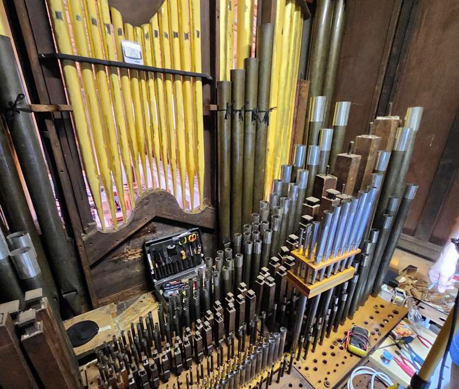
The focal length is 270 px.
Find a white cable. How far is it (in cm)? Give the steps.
Pixel: (370, 373)
Endpoints: (349, 376), (391, 379)
Size in the image = sqrt((391 - 349)^2 + (379 - 376)^2) = 42 px
Real size: about 17.1 cm
Depth = focal length * real size / size in the image = 270 * 17.1 / 42 = 109.9 cm
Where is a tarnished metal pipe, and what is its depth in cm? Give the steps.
Pixel: (262, 106)
Endpoints: (255, 208), (267, 23)
Size in the image = sqrt((267 - 255)^2 + (208 - 23)^2) = 185 px
Real size: about 105.1 cm
Depth = focal length * real size / size in the image = 270 * 105.1 / 185 = 153.4 cm
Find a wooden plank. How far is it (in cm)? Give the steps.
Pixel: (143, 218)
Endpoints: (84, 243), (208, 206)
Size in the image = sqrt((208 - 84)^2 + (243 - 206)^2) = 129 px
Real size: about 70.2 cm
Depth = focal length * real size / size in the image = 270 * 70.2 / 129 = 146.9 cm
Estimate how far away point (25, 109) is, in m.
0.987
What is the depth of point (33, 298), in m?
0.765
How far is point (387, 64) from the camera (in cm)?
159.8
